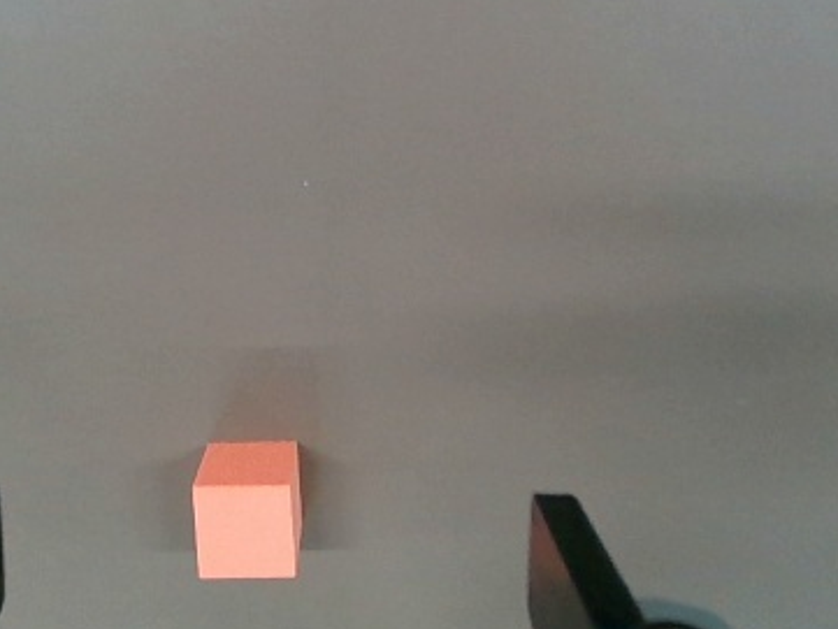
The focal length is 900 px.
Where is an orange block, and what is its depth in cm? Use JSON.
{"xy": [247, 486], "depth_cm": 55.3}
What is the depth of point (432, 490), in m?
0.609
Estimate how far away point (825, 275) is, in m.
0.574
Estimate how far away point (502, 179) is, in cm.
56.6
